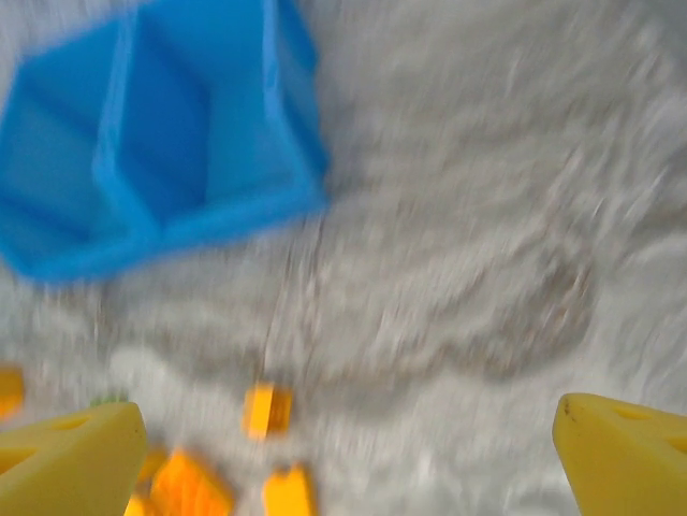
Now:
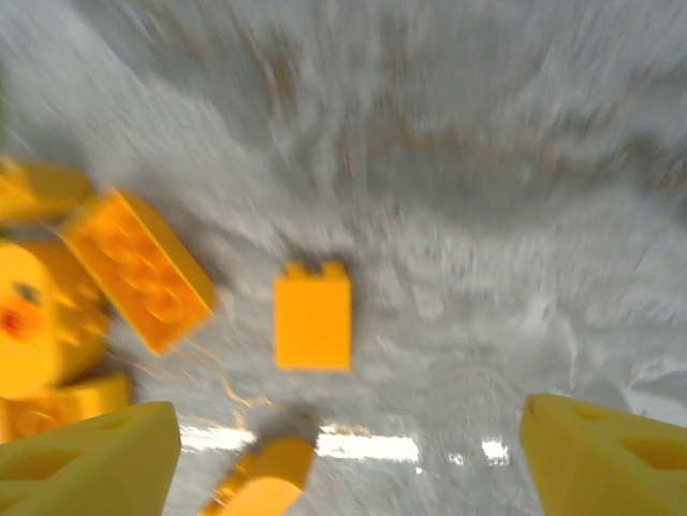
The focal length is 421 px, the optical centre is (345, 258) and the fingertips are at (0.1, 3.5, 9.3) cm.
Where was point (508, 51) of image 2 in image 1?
[362, 321]
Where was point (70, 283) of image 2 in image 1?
out of view
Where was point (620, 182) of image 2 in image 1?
[444, 371]
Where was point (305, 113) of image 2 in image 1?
[270, 381]
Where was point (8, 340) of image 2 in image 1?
out of view
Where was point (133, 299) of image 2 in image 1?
out of view
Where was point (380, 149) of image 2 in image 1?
[311, 391]
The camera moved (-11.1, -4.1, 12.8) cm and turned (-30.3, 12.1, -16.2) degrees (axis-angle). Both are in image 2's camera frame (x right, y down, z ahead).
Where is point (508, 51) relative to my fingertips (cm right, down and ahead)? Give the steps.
In image 1: (362, 321)
Lens distortion: small
With the camera's turn undone = (362, 321) rotated by (30.3, -12.1, 16.2) degrees = (284, 80)
Parallax in x = 284 − 508 = -224 px
Pixels from centre = 284 − 345 = -61 px
Depth = (focal length × move right − pixels from centre × move ahead) / parallax = (421 × (-11.1) − (-61) × 12.8) / (-224) = (-4673.1 − (-780.8)) / (-224) = -3892.3 / (-224) = 17.4 cm
Right of the camera ≈ 6.8 cm
Down from the camera ≈ -8.7 cm
Offset = (right, down, depth) − fingertips = (6.8, -8.7, 17.4) − (0.1, 3.5, 9.3) = (6.7, -12.2, 8.1) cm
Between the fingers? no
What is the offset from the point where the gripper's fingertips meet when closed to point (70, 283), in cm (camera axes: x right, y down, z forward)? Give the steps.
In image 1: out of view, so can't triangulate
Depth ≈ 17.2 cm
Right of the camera ≈ -11.4 cm
Down from the camera ≈ 1.0 cm
Offset = (right, down, depth) − fingertips = (-11.4, 1.0, 17.2) − (0.1, 3.5, 9.3) = (-11.5, -2.5, 7.9) cm
Between the fingers? no
